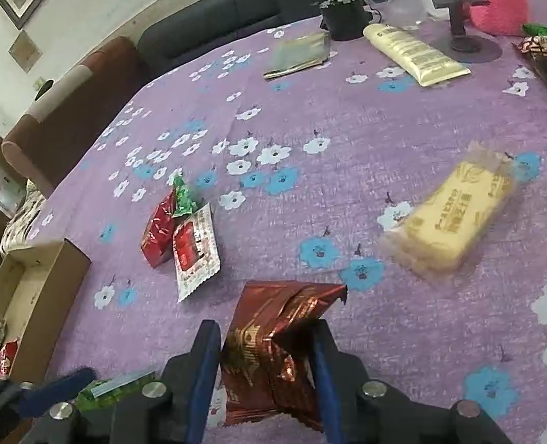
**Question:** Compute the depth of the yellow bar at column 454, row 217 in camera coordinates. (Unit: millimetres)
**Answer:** 138 mm

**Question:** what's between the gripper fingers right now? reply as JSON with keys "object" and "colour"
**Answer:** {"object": "shiny wrapped packet", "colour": "reddish-brown"}

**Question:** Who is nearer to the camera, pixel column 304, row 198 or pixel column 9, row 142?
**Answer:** pixel column 304, row 198

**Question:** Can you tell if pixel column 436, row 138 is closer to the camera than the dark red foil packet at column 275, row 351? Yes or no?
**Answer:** no

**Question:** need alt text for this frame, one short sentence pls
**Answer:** A robot gripper works over a purple flower-patterned tablecloth scattered with small wrapped items.

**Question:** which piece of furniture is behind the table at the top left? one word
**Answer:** Sofa

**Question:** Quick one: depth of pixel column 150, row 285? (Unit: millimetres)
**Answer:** 213 mm

